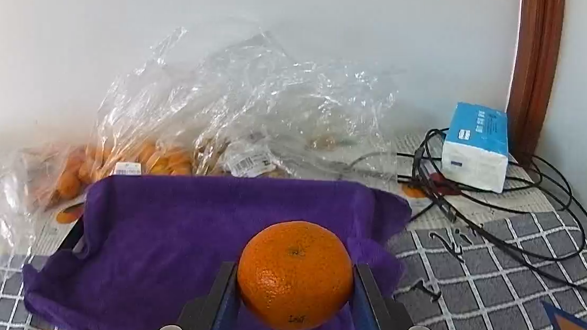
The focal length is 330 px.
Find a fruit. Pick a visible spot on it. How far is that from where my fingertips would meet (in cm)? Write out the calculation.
Where the fingertips would meet: pixel (297, 277), depth ≈ 12.9 cm
Fruit: pixel (295, 268), depth ≈ 10.2 cm
Forward = object depth − fingertip depth = 10.2 − 12.9 = -2.7 cm
Right of the fingertips ≈ -0.1 cm
Down from the fingertips ≈ -1.1 cm
Distance = √(forward² + right² + down²) = √((-2.7)² + (-0.1)² + (-1.1)²) = 2.9 cm
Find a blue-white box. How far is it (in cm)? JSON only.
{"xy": [475, 149], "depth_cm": 35.3}
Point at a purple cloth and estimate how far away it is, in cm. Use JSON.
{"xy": [160, 237], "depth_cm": 34.5}
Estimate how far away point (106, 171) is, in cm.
42.1
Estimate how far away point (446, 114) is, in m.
0.496
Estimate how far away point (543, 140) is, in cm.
44.8
